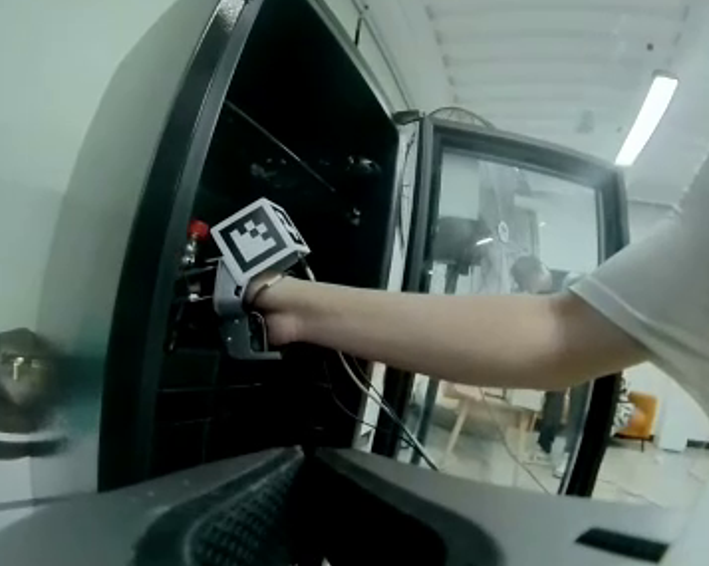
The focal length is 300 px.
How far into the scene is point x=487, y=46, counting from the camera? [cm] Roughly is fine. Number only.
199
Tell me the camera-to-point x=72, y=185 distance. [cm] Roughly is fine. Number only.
29
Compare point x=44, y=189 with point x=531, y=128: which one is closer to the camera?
point x=44, y=189
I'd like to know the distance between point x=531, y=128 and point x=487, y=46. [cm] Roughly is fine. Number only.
114
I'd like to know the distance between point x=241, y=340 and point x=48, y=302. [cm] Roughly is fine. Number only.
28
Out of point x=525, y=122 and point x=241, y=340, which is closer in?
point x=241, y=340
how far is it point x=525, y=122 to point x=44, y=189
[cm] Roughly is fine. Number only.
363
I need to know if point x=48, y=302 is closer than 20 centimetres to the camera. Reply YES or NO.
NO
